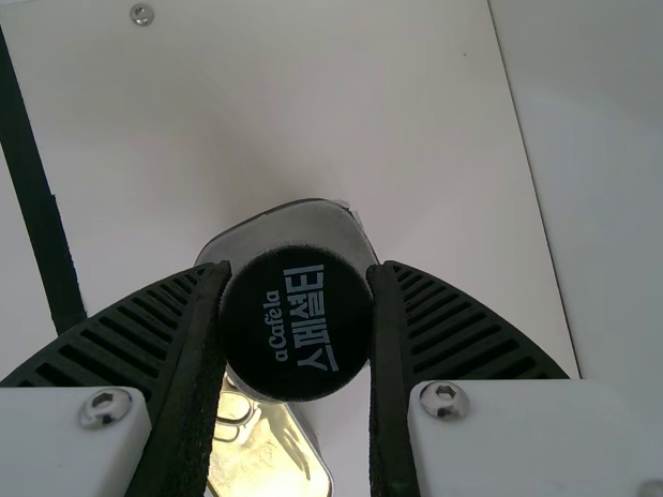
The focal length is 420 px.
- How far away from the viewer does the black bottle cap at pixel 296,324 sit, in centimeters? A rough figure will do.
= 10
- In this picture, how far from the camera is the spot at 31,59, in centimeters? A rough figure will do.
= 24
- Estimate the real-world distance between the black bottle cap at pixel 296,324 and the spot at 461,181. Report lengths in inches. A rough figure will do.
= 8
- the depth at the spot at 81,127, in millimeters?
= 245
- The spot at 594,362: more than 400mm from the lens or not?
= No
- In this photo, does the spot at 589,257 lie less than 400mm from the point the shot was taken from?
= Yes
